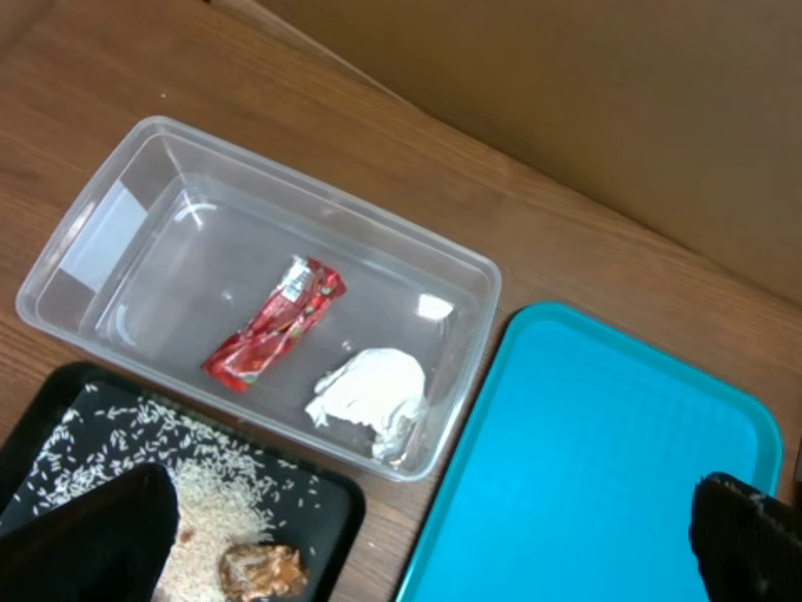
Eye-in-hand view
Forward gap along the approach axis between gripper tips and the black tray near (x=318, y=509)? Give it in mm. 266mm
What lateral correction lines the TCP up with the black tray near (x=318, y=509)? Give it in mm. Left by 101mm
The red wrapper near (x=309, y=286): still ahead of the fingertips after they advance 830mm in the direction they face? Nope
So is the red wrapper near (x=309, y=286) left of the fingers, or right of them? Left
Which direction, up or down in its own view, must the hand go to point right at the black tray near (x=318, y=509)? Down
